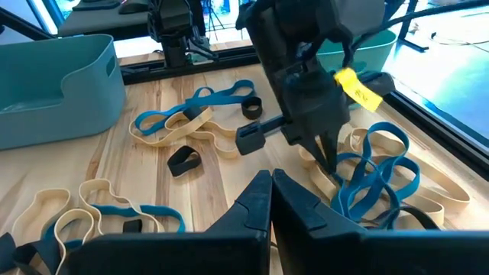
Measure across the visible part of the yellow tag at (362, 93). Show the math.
Actual span ≈ 5.1 cm
Edges: (338, 71), (377, 107)
Span in the image = √((377 − 338)² + (107 − 71)²) = 53 px
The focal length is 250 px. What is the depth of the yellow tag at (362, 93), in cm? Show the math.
Depth = focal length × actual span / span in the image = 250 × 5.1 / 53 = 24.1 cm
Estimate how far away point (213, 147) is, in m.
0.38
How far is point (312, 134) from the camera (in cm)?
26.6
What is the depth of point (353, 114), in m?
0.42
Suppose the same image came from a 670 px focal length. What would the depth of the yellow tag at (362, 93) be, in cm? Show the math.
Depth = focal length × actual span / span in the image = 670 × 5.1 / 53 = 64.5 cm
